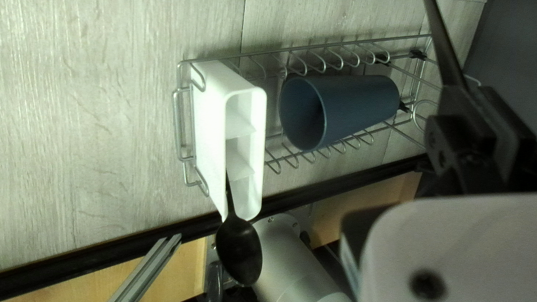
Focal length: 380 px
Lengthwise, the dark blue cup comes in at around six inches.
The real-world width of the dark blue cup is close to three inches.
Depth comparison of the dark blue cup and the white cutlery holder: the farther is the dark blue cup.
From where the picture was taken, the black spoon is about fourteen inches away.
